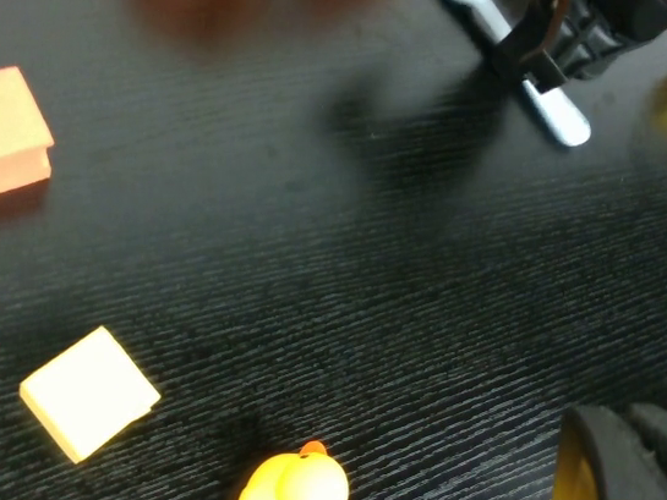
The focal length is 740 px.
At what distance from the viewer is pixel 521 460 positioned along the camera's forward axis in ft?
1.23

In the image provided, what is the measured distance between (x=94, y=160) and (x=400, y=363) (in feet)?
0.58

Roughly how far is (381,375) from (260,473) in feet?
0.27

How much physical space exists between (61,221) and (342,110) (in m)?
0.17

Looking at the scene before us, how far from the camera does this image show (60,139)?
0.35m

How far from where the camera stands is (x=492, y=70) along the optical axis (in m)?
0.47

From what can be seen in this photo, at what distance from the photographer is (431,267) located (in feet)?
1.31

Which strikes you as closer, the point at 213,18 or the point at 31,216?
the point at 31,216

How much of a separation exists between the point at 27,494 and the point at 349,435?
0.458 ft

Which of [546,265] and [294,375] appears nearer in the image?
[294,375]

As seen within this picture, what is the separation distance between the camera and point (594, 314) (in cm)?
43.0

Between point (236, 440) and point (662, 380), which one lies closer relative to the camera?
point (236, 440)

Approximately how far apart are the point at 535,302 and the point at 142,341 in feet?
0.72

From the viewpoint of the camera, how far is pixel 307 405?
0.34 m

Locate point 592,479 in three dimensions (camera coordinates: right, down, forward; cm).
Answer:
(3.2, 2.8, 9.1)

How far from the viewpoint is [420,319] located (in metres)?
0.38

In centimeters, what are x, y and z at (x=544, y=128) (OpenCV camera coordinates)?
(13.4, -7.7, 47.5)

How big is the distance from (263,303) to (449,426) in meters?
0.11

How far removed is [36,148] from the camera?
30.6cm

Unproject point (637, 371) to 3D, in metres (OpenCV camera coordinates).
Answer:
(0.174, 0.070, 0.425)

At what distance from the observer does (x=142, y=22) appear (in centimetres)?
38.9
